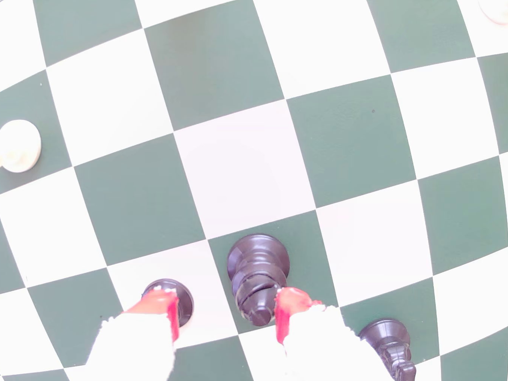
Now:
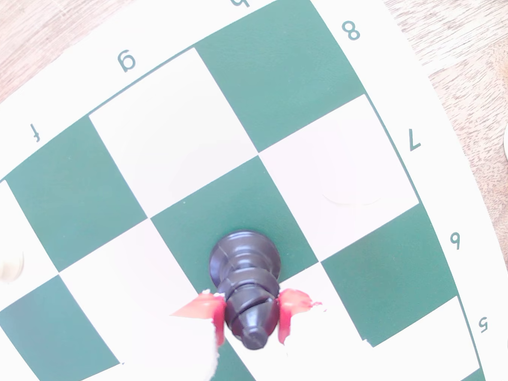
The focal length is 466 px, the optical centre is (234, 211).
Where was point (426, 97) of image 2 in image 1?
out of view
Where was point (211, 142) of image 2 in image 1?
out of view
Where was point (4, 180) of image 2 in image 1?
out of view
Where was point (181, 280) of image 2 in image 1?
[370, 30]
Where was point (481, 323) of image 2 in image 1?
out of view
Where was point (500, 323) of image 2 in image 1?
out of view
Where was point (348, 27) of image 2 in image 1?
out of view
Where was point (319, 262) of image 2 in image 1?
[475, 57]
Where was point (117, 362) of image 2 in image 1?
[280, 97]
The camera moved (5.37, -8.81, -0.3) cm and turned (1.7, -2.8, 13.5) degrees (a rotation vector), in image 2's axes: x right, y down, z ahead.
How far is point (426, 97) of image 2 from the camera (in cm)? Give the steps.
In image 1: out of view, so can't triangulate
Depth by eye ≈ 12.9 cm
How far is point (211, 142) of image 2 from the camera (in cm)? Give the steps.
In image 1: out of view, so can't triangulate
Depth by eye ≈ 13.3 cm
